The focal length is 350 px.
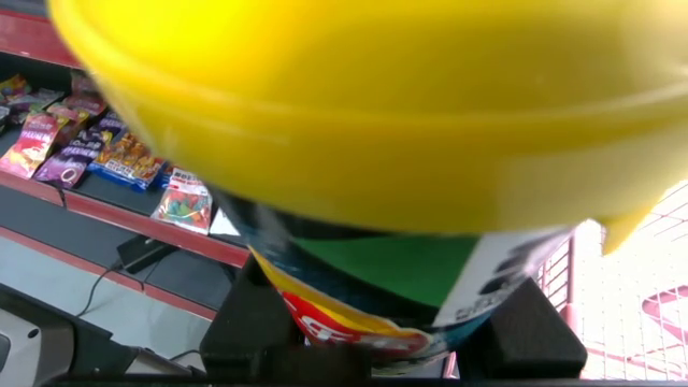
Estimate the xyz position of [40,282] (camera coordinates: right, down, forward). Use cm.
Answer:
(-98.5, 29.2, 116.0)

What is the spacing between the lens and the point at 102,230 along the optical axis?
3.723 ft

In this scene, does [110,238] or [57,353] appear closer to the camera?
[57,353]

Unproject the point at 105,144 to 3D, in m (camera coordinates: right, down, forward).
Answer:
(-0.533, -0.112, 0.801)

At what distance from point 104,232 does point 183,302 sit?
0.36 m

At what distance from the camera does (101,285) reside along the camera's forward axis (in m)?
1.17

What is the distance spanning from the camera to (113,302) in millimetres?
1149

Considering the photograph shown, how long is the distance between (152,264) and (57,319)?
2.794 ft

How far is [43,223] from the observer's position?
1154 millimetres

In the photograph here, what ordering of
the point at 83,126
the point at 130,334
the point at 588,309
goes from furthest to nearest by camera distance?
the point at 130,334 → the point at 83,126 → the point at 588,309

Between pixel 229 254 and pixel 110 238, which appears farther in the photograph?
pixel 110 238

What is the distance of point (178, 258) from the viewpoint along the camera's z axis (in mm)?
1081

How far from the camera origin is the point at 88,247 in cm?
110.4

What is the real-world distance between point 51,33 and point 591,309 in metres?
0.59

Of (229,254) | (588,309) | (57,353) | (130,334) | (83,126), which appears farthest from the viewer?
(130,334)

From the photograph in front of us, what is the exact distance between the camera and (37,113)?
840mm

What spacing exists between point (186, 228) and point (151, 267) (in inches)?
20.49

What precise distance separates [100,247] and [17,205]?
369 mm

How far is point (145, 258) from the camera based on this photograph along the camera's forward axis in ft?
3.48

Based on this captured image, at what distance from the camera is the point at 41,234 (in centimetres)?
113.1

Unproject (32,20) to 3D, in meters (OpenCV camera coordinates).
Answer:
(-0.286, -0.161, 0.329)

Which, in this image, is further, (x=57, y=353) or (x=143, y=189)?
(x=143, y=189)

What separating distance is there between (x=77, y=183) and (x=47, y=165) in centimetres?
10.2
